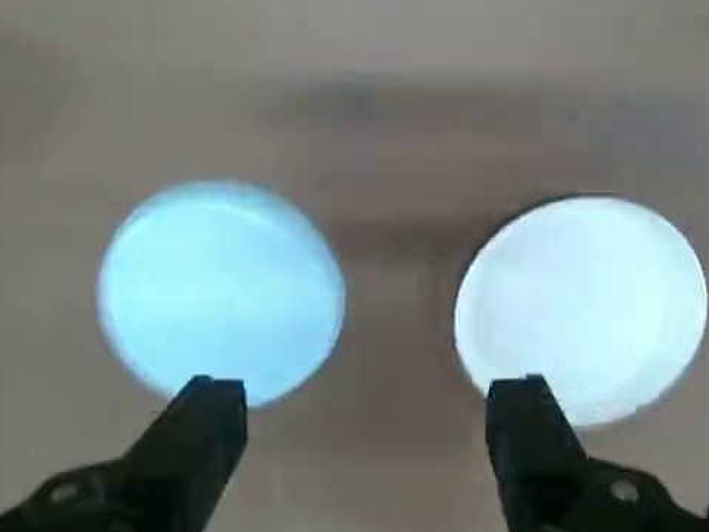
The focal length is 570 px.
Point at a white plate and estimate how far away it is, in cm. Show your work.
Pixel: (585, 293)
Edge pixels: (470, 264), (696, 348)
Apparent span = √((696 − 470)² + (348 − 264)²) = 241 px
Physical span ≈ 18.6 cm
Depth = focal length × physical span ÷ apparent span = 570 × 18.6 ÷ 241 = 44.0 cm
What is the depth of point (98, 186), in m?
0.411
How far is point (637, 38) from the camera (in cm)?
38.1
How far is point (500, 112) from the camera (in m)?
0.395
